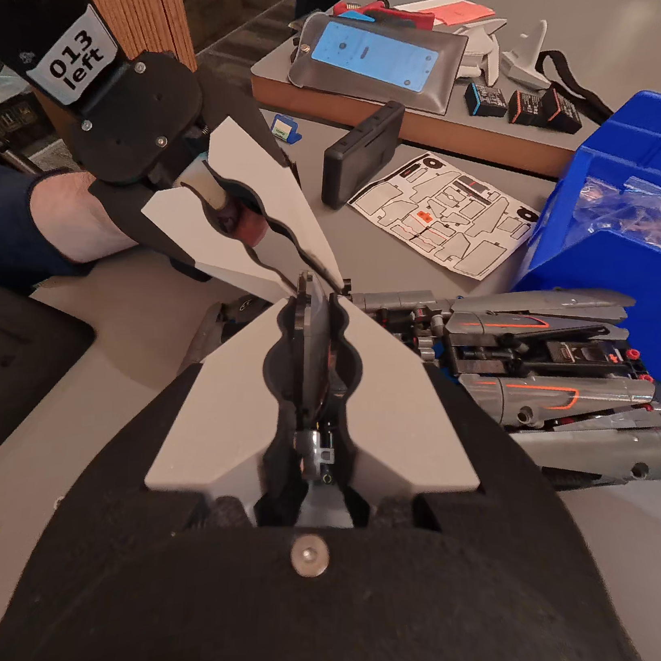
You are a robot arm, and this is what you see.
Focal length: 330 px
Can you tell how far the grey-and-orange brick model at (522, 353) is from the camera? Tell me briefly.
Roughly 7.5 in.
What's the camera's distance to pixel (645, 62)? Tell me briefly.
20.5 in or so.
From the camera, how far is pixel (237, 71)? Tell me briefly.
81.9 in or so.
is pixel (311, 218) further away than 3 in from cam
yes
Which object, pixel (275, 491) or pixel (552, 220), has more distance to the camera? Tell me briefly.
Pixel (552, 220) is more distant.
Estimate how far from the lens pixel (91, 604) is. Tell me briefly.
1.7 in from the camera.
